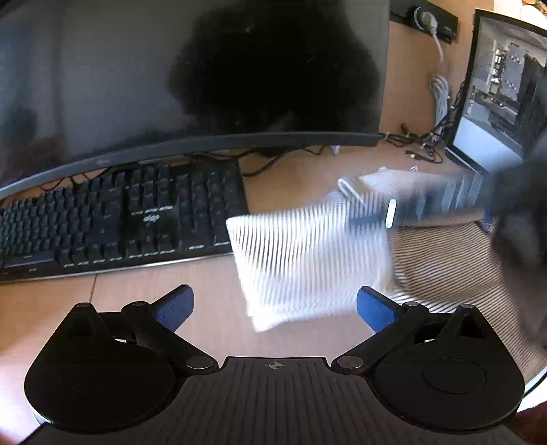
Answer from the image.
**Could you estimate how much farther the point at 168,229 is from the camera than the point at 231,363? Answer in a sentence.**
It's 0.215 m farther away.

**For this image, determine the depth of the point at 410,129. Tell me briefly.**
About 0.564 m.

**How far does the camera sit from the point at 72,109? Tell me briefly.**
0.219 m, roughly.

